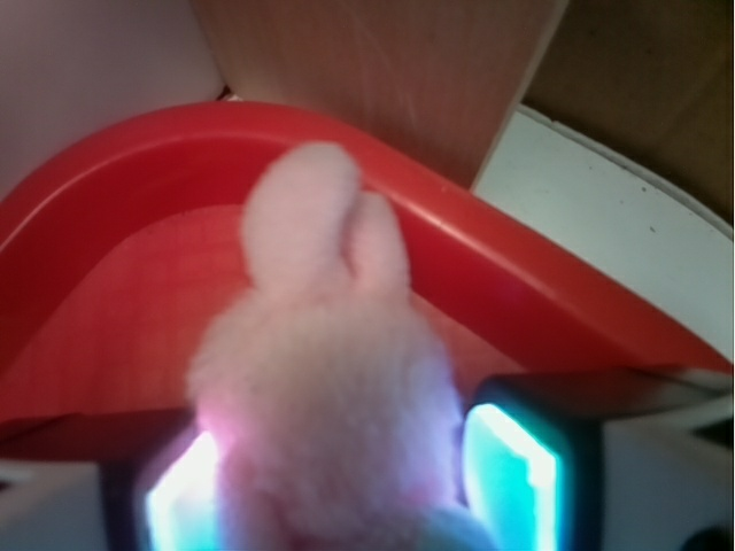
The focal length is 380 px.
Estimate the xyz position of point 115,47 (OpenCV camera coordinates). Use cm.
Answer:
(-5.2, -5.2, 7.9)

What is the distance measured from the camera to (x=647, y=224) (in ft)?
0.30

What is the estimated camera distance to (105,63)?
80 millimetres

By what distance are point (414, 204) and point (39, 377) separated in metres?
0.09

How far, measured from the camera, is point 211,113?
0.08 metres

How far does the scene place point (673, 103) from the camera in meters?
0.08

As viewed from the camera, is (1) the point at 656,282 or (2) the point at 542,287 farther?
(1) the point at 656,282

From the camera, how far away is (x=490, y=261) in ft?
0.22

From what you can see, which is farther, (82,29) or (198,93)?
(198,93)

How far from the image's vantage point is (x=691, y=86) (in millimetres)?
72

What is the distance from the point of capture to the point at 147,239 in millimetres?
91

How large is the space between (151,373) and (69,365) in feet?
0.07

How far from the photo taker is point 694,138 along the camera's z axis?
0.08m

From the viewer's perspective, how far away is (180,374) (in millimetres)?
81

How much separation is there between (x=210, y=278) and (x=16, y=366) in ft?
0.16

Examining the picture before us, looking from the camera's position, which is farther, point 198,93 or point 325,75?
point 198,93

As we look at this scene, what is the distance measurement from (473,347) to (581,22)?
2.95 inches

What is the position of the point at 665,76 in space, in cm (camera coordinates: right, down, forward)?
(6.9, -4.4, 7.4)

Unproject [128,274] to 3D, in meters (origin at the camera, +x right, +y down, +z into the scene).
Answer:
(-0.053, -0.001, 0.088)

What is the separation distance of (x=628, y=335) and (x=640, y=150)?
59 millimetres

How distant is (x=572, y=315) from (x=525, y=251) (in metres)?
0.01
